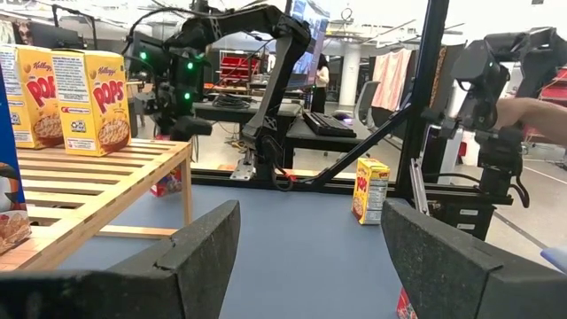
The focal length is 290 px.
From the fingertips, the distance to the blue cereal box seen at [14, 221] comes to 0.19m.
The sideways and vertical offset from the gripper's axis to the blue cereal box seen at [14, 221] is 0.17m to the left and 0.04m down.
